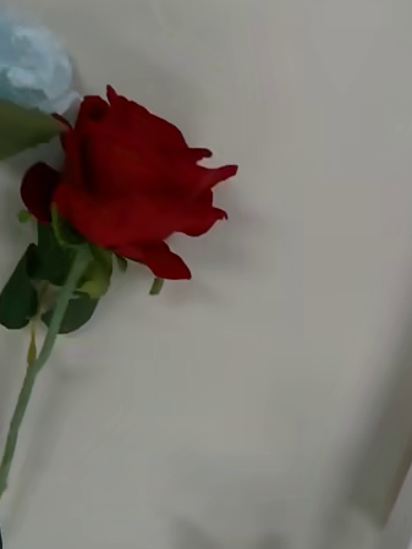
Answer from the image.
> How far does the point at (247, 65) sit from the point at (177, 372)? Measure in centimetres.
~16.7 cm
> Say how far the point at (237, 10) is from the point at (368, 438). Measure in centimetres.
~24.5 cm
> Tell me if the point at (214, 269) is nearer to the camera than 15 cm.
no
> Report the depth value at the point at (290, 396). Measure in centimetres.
~27.9 cm
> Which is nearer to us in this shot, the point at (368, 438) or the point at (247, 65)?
the point at (247, 65)
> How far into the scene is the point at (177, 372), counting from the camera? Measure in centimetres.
~27.4 cm
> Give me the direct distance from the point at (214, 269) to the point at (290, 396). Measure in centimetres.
~8.8 cm
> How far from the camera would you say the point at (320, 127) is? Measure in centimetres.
~23.9 cm
